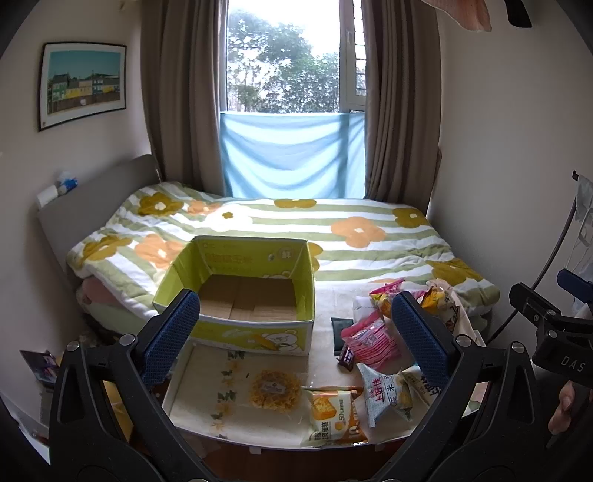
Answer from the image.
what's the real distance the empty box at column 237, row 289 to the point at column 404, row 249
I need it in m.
0.878 metres
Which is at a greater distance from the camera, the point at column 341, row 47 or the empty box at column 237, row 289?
The point at column 341, row 47
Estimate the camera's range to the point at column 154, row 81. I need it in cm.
126.3 centimetres
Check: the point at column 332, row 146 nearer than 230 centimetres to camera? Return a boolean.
True
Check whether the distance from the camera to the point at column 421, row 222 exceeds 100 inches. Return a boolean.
False
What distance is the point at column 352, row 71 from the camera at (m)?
1.281 metres
